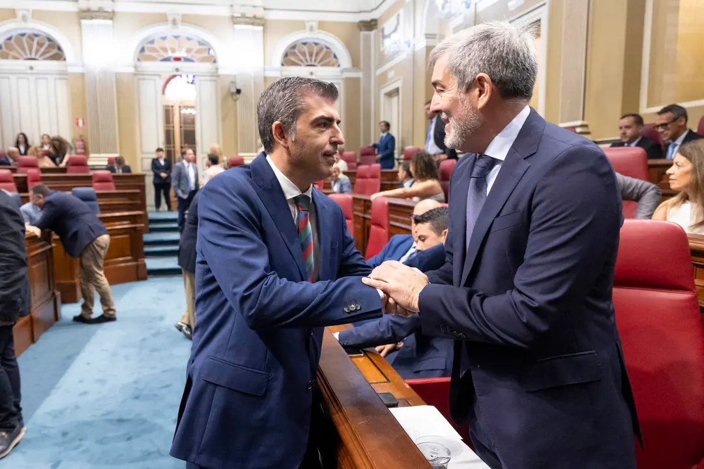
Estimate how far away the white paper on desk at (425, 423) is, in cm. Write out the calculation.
Edges: (389, 409), (461, 438)
True span ≈ 18.1 cm
Span in the image = √((461 - 389)² + (438 - 409)²) = 78 px
Focal length ≈ 530 px
Depth = focal length · true span / span in the image = 530 · 18.1 / 78 = 123.0 cm
